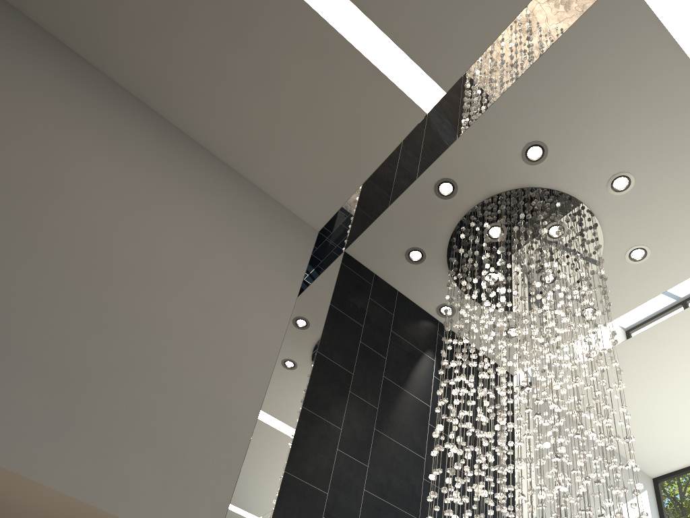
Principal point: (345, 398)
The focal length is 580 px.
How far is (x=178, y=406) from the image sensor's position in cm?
363

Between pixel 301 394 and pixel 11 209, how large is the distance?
2172 mm

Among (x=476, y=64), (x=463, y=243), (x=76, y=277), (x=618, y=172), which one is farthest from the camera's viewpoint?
(x=463, y=243)

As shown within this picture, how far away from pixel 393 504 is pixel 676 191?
3.21 meters

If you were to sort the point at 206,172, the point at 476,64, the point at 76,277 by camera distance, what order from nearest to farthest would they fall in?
the point at 76,277
the point at 476,64
the point at 206,172

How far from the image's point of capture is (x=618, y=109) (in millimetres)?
4047

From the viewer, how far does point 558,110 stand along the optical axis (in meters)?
4.12

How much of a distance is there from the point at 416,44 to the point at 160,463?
3.24m

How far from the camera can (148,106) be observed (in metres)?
4.61

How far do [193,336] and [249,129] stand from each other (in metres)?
1.87

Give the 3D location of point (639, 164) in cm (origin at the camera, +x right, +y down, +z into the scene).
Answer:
(218, -174, 432)

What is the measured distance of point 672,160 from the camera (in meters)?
4.26

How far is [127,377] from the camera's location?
3.49 meters

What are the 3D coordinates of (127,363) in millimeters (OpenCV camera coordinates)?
(-1322, -212, 3534)

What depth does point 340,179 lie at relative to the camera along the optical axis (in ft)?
15.8

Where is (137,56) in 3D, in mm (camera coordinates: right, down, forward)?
(-1541, -2544, 4321)

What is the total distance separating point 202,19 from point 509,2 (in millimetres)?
2075

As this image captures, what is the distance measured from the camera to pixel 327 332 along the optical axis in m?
4.76

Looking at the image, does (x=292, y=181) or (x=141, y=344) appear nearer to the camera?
(x=141, y=344)

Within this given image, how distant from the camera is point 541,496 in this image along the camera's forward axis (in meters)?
3.03

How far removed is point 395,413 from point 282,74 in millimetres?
2711

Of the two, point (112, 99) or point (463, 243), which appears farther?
point (463, 243)

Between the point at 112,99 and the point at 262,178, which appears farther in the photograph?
the point at 262,178
